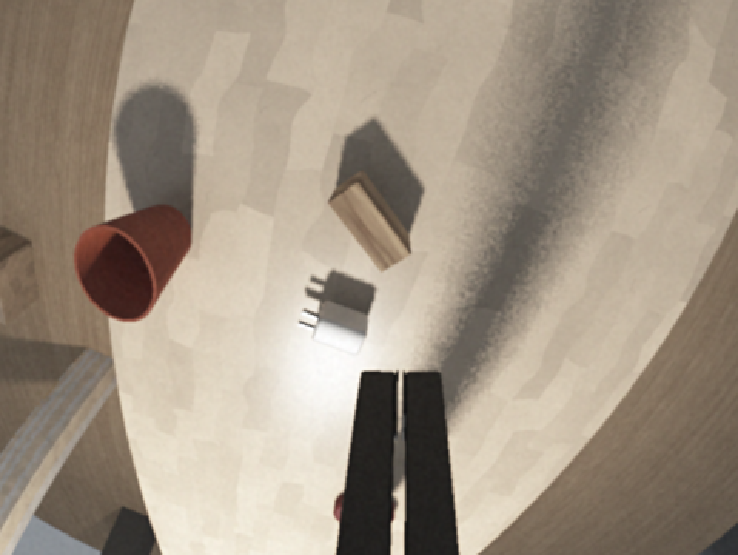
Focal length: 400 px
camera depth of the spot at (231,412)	18 inches
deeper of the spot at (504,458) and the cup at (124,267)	The spot at (504,458)
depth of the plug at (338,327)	13 inches
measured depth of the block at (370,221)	11 inches
